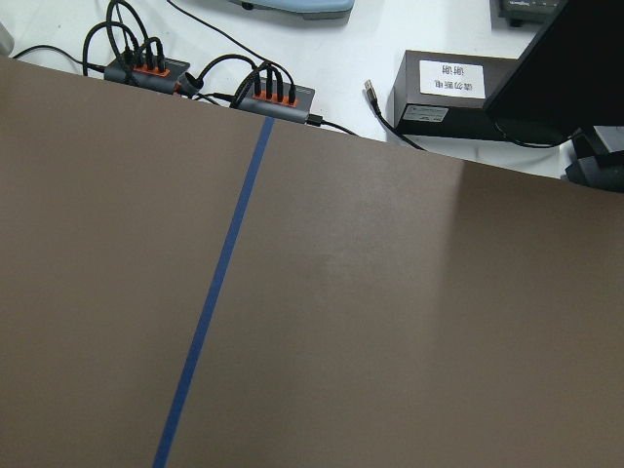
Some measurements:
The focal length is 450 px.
Operator: Check: pixel 526,66 nearer than 900 millimeters to camera?
Robot: Yes.
Operator: I'm trying to tell which is farther from the camera, pixel 499,169 or pixel 446,397. Tell me briefly.
Robot: It would be pixel 499,169.
Operator: Nearer to camera: the black box at 458,93, or pixel 529,273? Tell me briefly.
Robot: The closer one is pixel 529,273.
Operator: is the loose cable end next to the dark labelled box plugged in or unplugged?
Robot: unplugged
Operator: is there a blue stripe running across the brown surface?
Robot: yes, there is
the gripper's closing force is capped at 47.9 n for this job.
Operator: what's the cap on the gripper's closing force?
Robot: the closing force is capped at 47.9 n.
Operator: In this image, which is closer: pixel 520,142 or pixel 13,434? Tell me briefly.
Robot: That's pixel 13,434.
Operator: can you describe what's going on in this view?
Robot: a mostly bare brown surface fills the view, with a blue line running along it. past its far edge, on a white area, there are two hubs with black cables plugged in, a dark box with white labels and a loose cable. part of a big black object sticks in at the upper right.
